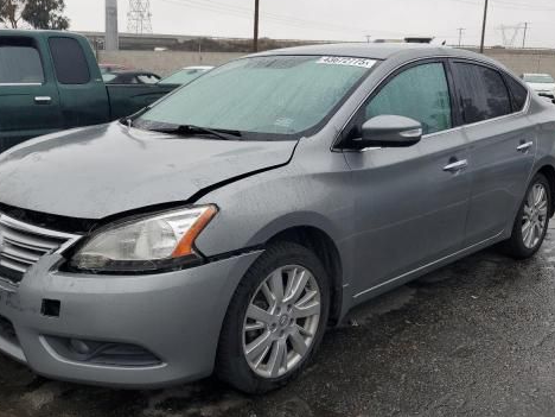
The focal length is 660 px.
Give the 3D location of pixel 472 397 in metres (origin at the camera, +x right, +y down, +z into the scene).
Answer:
(0.93, 0.90, 3.19)

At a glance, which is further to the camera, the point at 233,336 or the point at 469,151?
the point at 469,151

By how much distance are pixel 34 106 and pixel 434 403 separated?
514 centimetres

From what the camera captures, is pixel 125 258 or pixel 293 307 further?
pixel 293 307

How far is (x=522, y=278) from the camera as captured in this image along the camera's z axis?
4.98m

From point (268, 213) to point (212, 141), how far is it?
62 cm

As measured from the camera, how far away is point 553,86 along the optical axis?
31.0 m

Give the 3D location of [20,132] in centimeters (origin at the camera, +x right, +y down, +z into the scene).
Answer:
(-259, -76, 656)

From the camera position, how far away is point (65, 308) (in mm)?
2577

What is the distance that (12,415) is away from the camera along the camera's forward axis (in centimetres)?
287

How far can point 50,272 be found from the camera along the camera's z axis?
262 centimetres

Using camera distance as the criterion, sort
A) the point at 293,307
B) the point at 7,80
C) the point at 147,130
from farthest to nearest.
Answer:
the point at 7,80 → the point at 147,130 → the point at 293,307

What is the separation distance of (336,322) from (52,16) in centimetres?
4673

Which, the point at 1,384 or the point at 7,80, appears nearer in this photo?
the point at 1,384

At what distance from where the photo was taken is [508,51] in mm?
67971

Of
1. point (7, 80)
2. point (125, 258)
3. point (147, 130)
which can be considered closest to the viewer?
point (125, 258)

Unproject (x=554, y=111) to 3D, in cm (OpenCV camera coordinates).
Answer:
(223, -78, 543)

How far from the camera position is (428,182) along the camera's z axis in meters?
3.84

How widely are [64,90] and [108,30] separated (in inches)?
936

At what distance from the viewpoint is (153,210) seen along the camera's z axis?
2679 millimetres

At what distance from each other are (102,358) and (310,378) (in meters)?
1.11

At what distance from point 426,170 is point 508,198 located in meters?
1.19

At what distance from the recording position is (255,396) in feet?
10.1
